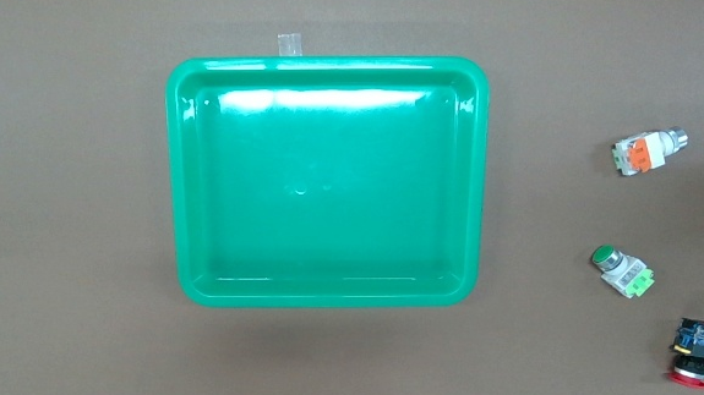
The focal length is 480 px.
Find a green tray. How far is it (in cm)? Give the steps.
Location: (327, 175)
Edge pixels: (172, 182), (483, 182)
Apparent span = 483 - 172 = 311 px
Physical span ≈ 33.0 cm
Depth = focal length · physical span / apparent span = 480 · 33.0 / 311 = 50.9 cm
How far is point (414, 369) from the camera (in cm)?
58.2
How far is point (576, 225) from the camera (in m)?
0.544
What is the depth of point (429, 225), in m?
0.543
